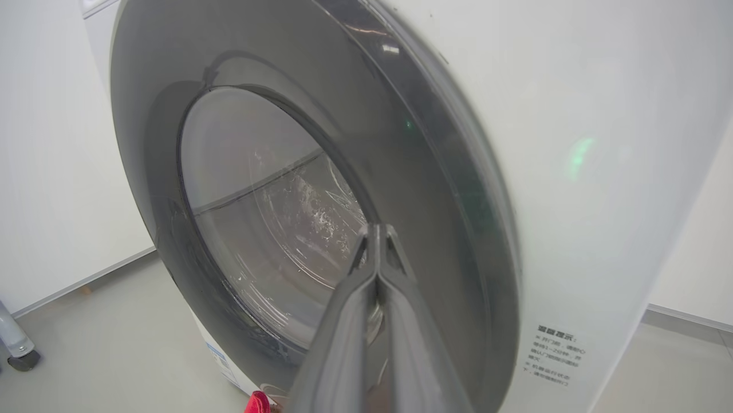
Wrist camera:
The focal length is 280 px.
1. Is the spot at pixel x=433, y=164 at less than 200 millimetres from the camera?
yes
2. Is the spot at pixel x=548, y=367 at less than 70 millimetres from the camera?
no
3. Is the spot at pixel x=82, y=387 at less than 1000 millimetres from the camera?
yes
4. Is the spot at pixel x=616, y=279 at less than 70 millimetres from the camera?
no
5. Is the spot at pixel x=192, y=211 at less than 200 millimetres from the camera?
no
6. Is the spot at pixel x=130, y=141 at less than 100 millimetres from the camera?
no
